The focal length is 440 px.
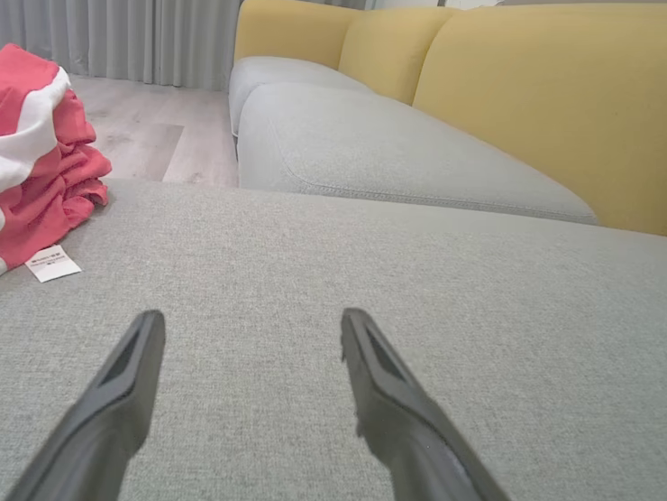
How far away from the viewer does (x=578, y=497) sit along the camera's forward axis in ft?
0.658

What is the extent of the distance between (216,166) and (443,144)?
1.094 metres

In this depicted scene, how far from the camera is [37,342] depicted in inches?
7.64

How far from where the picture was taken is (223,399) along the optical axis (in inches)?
7.64

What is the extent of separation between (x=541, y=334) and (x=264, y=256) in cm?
18.4

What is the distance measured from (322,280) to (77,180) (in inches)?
8.06

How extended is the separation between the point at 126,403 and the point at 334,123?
92.0 centimetres

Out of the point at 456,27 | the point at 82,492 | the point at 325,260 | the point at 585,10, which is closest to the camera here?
the point at 82,492

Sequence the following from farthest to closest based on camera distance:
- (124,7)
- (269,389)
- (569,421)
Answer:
(124,7), (569,421), (269,389)

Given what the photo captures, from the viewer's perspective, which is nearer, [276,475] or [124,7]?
[276,475]

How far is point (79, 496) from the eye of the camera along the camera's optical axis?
0.054 metres

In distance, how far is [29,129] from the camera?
0.248 meters

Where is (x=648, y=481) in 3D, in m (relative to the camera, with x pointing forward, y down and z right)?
(0.218, 0.107, 0.145)

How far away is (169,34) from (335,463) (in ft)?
12.569

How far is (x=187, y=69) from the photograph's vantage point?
3473 mm

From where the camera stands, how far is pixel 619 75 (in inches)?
35.23

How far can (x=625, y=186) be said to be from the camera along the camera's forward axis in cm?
84.1

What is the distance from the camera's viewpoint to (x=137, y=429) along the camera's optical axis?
0.075 metres

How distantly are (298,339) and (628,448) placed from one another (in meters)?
0.170

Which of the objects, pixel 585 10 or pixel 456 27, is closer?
pixel 585 10

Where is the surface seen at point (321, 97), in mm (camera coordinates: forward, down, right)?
(1253, -418, -37)

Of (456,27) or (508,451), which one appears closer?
(508,451)

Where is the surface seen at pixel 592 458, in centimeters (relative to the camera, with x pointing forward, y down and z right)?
(22.1, 9.8, 12.2)
